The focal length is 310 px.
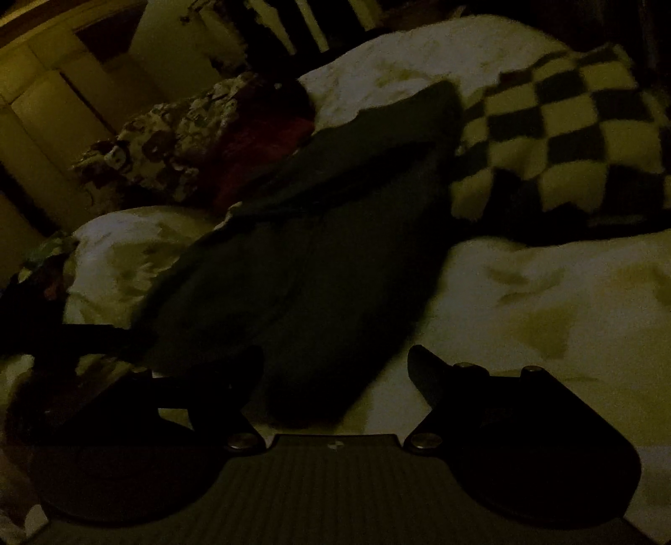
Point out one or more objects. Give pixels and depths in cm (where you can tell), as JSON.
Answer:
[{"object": "red cloth", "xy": [260, 155], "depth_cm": 63.5}, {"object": "floral cloth", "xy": [168, 138], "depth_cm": 55.5}, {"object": "bed", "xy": [545, 302]}, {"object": "dark garment", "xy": [302, 260]}, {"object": "checkered cloth", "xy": [558, 147], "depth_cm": 17.6}]

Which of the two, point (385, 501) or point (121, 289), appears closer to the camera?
point (385, 501)

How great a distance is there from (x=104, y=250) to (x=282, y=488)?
512 millimetres

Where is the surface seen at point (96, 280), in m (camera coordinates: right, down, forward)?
(-0.365, -0.004, 0.366)

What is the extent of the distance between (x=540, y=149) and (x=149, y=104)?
2.76m

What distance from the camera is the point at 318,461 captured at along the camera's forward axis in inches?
2.09

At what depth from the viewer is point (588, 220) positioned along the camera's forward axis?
169mm

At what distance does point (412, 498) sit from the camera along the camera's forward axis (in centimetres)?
4.2

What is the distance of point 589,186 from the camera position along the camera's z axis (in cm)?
15.9

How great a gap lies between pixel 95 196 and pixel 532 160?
2.453 feet

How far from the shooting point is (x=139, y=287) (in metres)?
0.40

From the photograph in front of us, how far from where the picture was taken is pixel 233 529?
0.03m

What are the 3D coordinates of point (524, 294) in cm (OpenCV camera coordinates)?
(11.8, 0.8, 17.6)

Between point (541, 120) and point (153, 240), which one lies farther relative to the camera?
point (153, 240)

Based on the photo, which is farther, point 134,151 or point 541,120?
point 134,151

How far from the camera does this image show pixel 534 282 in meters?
0.18

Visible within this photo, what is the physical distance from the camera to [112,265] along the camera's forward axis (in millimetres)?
387

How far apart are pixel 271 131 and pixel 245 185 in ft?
0.51
